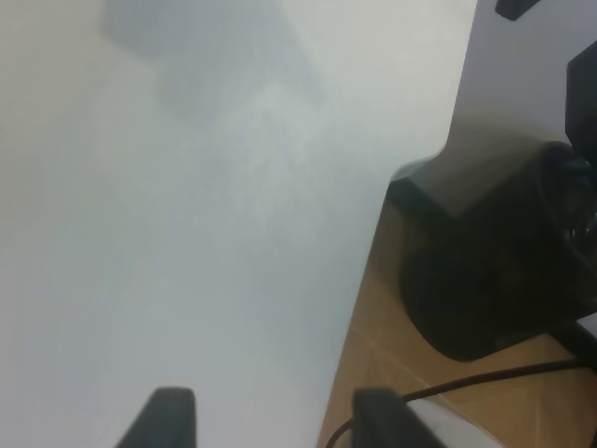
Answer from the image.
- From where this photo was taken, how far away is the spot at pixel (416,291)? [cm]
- Close to 161.6cm.
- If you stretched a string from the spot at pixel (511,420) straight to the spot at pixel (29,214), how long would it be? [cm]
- About 153.8cm.
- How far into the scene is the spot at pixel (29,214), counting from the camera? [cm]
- It's roughly 22.8cm from the lens.
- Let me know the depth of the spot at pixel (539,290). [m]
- The depth is 1.416m.
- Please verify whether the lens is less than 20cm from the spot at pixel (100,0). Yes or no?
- no
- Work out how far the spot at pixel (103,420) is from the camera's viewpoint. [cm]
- I'd say 21.5cm.
